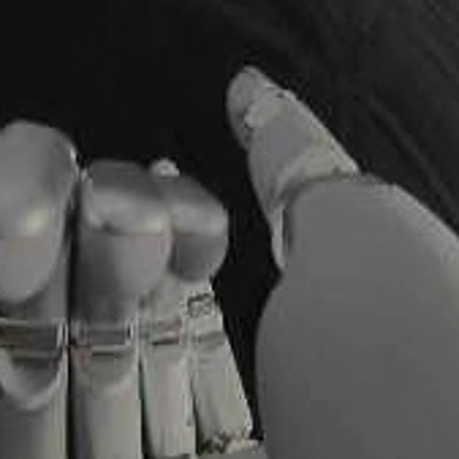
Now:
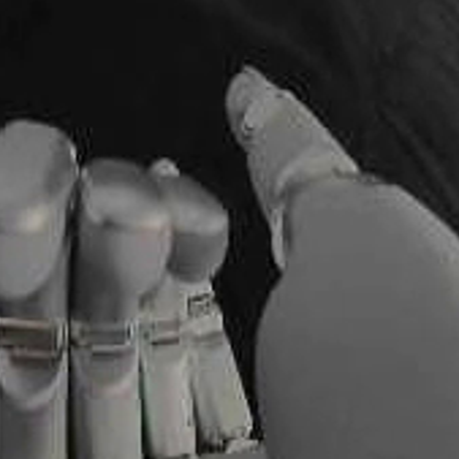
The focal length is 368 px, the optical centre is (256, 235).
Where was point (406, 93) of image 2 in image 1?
[382, 71]
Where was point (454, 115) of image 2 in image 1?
[432, 92]
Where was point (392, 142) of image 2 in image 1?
[368, 120]
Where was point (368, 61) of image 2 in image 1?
[342, 40]
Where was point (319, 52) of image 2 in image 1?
[293, 33]
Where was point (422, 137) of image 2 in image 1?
[399, 114]
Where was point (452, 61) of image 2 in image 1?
[428, 38]
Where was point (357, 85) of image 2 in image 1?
[332, 65]
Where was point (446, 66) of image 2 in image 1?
[423, 44]
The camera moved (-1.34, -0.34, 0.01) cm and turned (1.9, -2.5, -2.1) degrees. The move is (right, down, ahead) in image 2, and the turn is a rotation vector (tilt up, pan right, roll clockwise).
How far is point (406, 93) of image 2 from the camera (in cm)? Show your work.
Match in image 1: (382, 71)
Lens distortion: too large to triangulate
Depth ≈ 103.2 cm
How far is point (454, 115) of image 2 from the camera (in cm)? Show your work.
Match in image 1: (432, 92)
Lens distortion: too large to triangulate
Depth ≈ 117.9 cm
